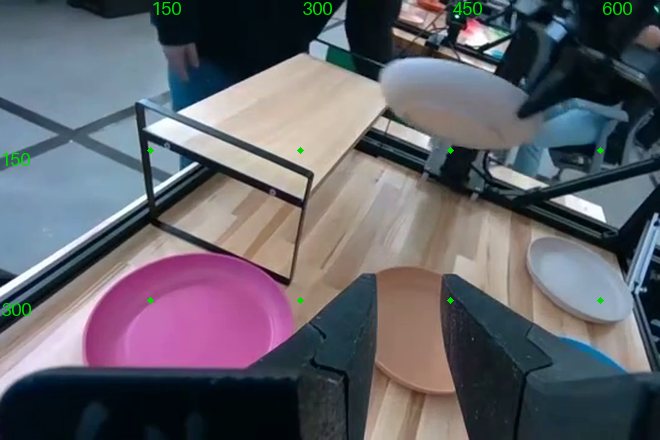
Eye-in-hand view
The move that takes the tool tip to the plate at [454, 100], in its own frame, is seven centimetres right, four centimetres up and thirty-three centimetres forward.
